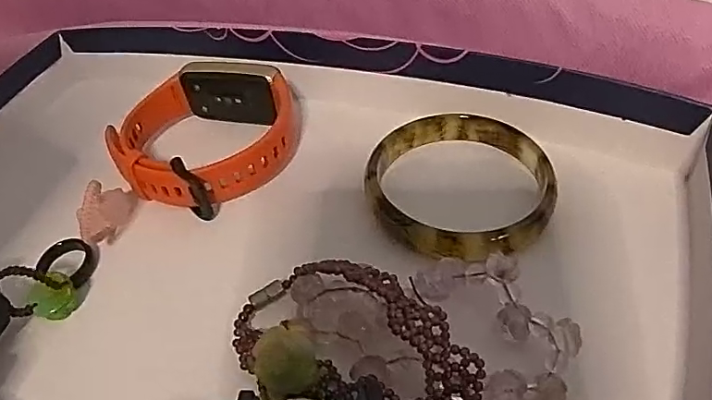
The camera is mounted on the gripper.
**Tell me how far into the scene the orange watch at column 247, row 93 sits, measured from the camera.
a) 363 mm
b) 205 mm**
b

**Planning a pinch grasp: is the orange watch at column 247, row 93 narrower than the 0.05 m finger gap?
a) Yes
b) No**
b

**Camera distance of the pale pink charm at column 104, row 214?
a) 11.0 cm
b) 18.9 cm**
b

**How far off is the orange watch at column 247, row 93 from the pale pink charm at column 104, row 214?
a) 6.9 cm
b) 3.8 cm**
a

